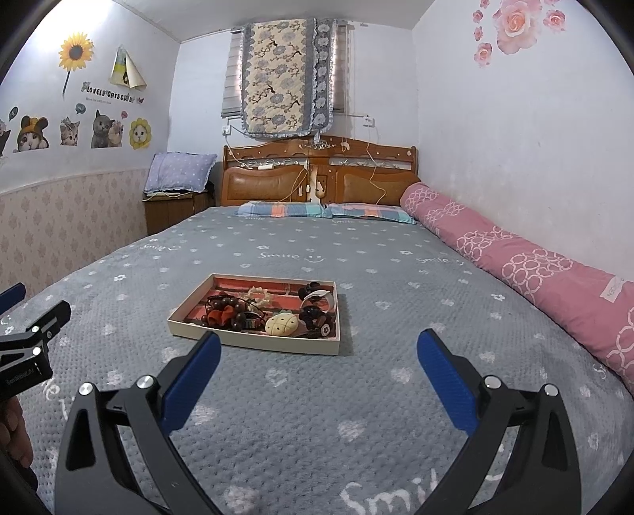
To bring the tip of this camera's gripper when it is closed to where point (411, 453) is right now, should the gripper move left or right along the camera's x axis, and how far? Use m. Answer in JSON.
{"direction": "right", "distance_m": 0.109}

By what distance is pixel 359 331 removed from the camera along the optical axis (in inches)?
18.46

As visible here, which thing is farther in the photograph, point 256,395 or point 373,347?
point 373,347

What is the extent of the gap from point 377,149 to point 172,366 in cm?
227.5

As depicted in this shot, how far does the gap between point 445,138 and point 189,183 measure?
207.3 cm

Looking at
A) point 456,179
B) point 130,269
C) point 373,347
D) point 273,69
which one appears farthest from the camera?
point 273,69

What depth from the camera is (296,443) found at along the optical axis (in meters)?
0.231

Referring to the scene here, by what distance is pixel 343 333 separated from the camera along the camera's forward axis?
463mm

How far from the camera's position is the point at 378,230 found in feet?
4.566

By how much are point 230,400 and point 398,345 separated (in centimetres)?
30.6

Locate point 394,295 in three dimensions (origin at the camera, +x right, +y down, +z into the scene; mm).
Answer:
(200, 93, 615)

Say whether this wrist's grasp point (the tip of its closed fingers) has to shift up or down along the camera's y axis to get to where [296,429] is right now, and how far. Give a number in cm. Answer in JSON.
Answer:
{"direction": "down", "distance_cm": 17.8}

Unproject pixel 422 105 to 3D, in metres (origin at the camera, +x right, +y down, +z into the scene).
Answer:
(0.942, -1.397, 1.743)

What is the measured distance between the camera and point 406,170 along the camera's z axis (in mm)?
2041

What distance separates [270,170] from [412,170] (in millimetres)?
1294

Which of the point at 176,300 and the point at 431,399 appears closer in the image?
the point at 431,399

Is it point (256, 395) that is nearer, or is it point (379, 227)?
point (256, 395)

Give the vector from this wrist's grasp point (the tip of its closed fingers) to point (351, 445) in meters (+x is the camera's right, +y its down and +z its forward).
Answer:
(0.038, 0.185, 0.098)

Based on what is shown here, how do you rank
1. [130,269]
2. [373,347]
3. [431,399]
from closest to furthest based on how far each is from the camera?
[431,399]
[373,347]
[130,269]

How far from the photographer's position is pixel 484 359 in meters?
0.350

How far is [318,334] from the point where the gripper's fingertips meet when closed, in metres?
0.325

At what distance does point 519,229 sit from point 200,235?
1.527 metres

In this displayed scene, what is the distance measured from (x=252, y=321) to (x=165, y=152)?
2.505m

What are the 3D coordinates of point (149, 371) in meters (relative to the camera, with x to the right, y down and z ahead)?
(-0.283, 0.187, 0.304)

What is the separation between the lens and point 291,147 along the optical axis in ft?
6.646

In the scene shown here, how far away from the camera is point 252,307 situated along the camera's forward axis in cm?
48.7

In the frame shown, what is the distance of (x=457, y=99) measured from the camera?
46.49 inches
